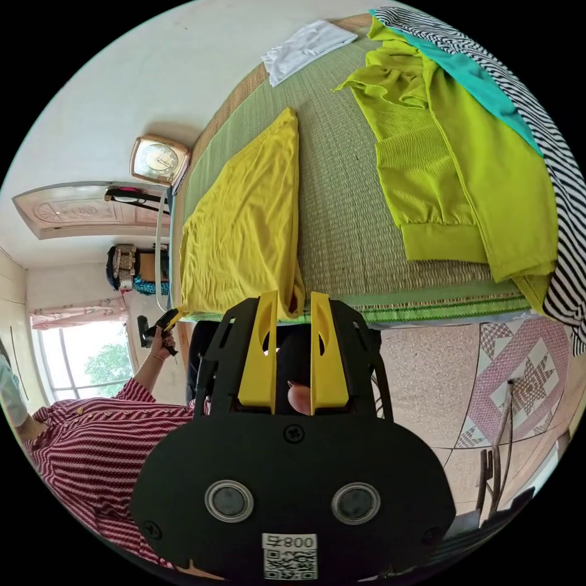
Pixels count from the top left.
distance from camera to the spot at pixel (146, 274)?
About 1807 mm from the camera.
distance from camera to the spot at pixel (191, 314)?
About 563 mm from the camera.
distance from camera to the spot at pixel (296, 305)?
About 226 mm from the camera.
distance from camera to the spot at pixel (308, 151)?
About 226 mm from the camera.
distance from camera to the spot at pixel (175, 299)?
About 824 mm from the camera.
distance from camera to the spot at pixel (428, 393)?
About 509 mm from the camera.
